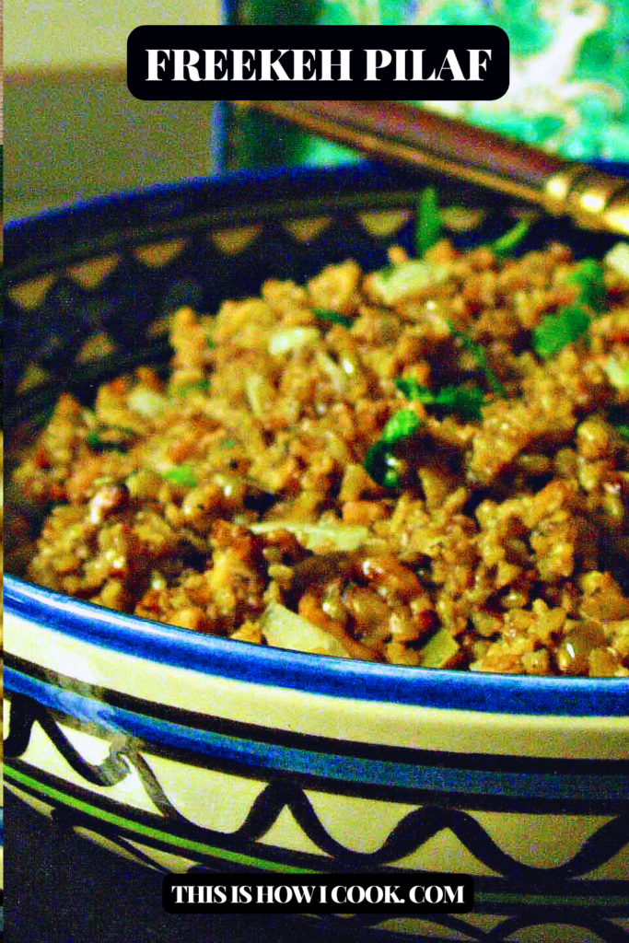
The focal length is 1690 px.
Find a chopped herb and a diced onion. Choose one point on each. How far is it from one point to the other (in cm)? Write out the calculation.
Chopped herb: at (445, 398), depth ≈ 39.2 cm
Diced onion: at (319, 535), depth ≈ 37.7 cm
Gap in the image plane ≈ 4.3 cm
Depth gap = 39.2 - 37.7 = 1.5 cm
Straight-line distance = √(gap in the image plane² + depth gap²) = √(4.3² + 1.5²) = 4.6 cm
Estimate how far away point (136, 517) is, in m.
0.397
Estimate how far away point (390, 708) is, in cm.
30.2
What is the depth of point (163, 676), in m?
0.313
